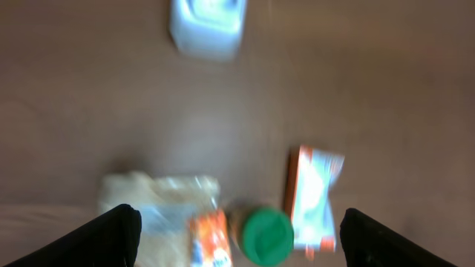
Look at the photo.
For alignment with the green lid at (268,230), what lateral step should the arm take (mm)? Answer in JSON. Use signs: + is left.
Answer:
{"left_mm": -34}
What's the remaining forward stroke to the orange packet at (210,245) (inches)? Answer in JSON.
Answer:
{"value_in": 5.1}
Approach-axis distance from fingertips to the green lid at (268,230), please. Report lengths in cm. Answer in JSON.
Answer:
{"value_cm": 12.8}
